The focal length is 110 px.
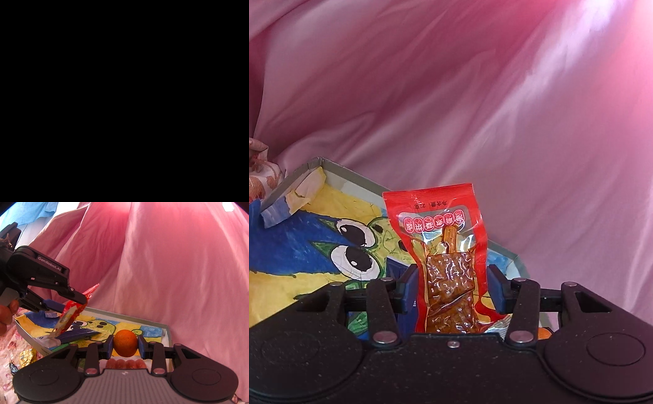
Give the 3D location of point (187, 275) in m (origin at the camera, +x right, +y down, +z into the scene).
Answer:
(0.181, -0.102, 0.295)

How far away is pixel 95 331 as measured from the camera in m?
0.285

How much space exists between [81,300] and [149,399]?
0.519 feet

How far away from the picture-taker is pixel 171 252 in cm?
29.1

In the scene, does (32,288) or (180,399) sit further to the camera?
(32,288)

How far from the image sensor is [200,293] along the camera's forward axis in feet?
0.940

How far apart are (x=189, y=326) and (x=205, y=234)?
32.4 centimetres

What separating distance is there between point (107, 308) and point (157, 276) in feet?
0.686

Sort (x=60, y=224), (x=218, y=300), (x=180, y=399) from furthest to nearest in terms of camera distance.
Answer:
(x=60, y=224) > (x=218, y=300) > (x=180, y=399)

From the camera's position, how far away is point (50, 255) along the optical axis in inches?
14.13

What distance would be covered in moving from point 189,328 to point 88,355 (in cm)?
31.1

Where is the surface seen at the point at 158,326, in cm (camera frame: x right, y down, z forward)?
(9.7, 5.0, 32.6)

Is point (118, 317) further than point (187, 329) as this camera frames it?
Yes

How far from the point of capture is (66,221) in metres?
0.313

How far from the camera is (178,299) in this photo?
0.308 m

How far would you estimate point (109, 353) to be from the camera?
0.098 meters

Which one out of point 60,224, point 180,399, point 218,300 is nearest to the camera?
point 180,399

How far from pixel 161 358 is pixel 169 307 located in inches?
10.63

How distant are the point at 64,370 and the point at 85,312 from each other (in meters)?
0.362

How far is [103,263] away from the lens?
468mm

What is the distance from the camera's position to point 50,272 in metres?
0.103

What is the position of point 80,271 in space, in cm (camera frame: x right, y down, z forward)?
(-18.1, -15.3, 42.0)

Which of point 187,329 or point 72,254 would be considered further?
point 72,254
